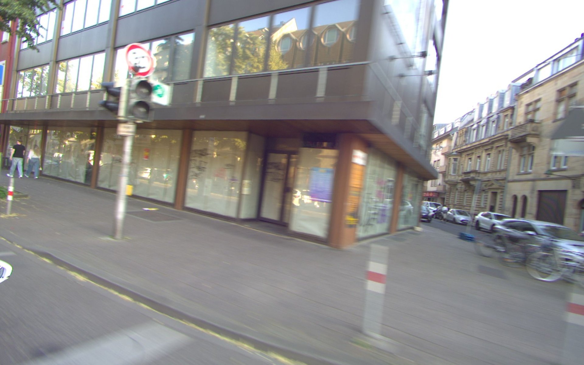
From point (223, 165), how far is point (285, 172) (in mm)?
2007

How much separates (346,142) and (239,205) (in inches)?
147

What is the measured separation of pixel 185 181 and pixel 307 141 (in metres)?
4.92

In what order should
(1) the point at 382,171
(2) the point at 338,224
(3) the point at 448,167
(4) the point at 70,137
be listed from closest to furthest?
1. (2) the point at 338,224
2. (1) the point at 382,171
3. (4) the point at 70,137
4. (3) the point at 448,167

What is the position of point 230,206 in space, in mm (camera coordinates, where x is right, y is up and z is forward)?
(-1973, -482, 9364)

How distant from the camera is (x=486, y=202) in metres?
33.0

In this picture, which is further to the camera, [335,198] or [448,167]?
[448,167]

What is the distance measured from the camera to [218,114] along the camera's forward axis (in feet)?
25.8

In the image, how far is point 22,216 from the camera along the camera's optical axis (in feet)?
23.6

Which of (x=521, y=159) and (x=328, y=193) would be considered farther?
(x=521, y=159)

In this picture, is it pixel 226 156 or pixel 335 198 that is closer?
pixel 335 198

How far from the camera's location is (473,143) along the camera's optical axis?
38.1 meters

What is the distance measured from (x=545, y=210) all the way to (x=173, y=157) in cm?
2810

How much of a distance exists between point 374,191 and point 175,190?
22.4 ft

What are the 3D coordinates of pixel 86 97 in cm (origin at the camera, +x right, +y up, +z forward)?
(-1010, 440, 1466)

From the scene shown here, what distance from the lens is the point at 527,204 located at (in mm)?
26101

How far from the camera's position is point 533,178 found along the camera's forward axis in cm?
2584

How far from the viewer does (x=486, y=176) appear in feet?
111

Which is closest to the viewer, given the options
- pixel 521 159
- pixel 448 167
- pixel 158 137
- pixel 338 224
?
pixel 338 224

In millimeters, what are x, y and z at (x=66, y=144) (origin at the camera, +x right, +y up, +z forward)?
(-11634, 2280, 15410)

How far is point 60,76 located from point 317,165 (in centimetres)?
1751

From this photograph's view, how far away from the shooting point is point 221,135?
970cm

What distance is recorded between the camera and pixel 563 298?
5.97 m
